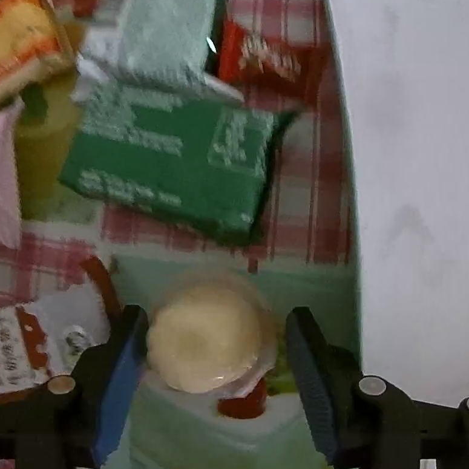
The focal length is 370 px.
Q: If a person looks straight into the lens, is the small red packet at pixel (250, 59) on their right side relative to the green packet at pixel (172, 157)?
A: No
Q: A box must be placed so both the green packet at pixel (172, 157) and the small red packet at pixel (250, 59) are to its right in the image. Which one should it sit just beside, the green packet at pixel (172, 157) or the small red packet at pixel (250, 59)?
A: The green packet
